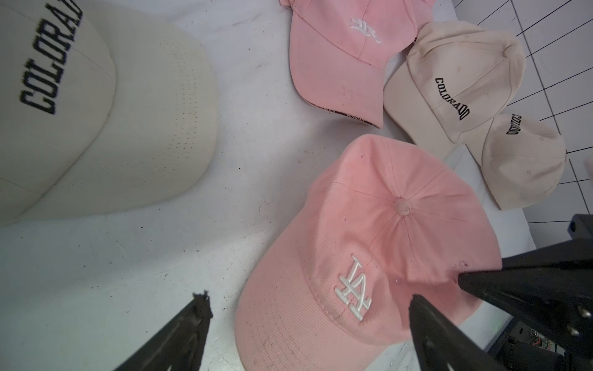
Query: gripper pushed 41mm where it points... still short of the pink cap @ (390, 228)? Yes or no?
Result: yes
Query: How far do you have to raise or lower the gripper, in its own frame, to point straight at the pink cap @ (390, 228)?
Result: down by 38mm
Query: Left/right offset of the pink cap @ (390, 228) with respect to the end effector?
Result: right by 83mm
